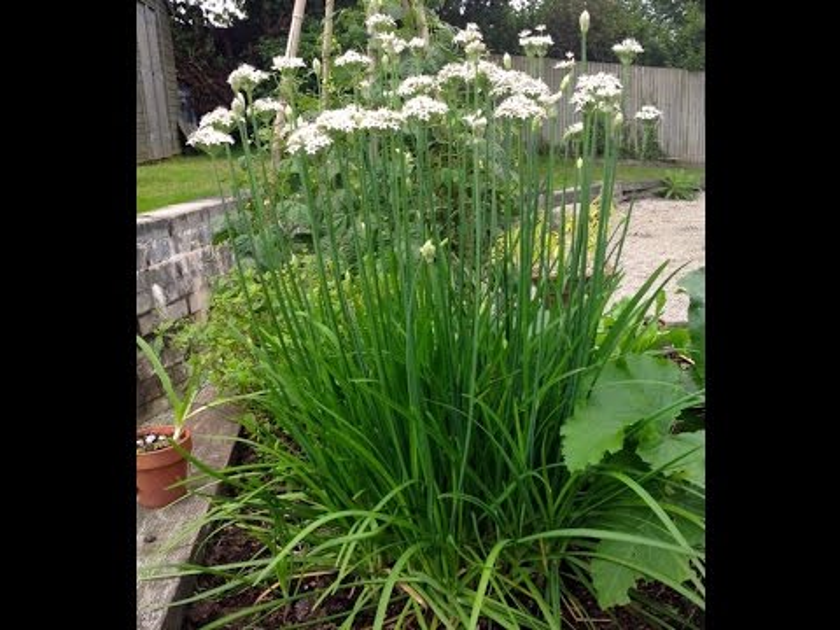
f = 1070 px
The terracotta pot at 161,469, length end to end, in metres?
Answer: 0.121 m
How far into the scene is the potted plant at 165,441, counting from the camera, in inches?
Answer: 63.8 in
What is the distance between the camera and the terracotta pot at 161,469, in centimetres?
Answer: 159.0 cm
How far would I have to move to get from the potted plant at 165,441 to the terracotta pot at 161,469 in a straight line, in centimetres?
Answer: 4.9 cm
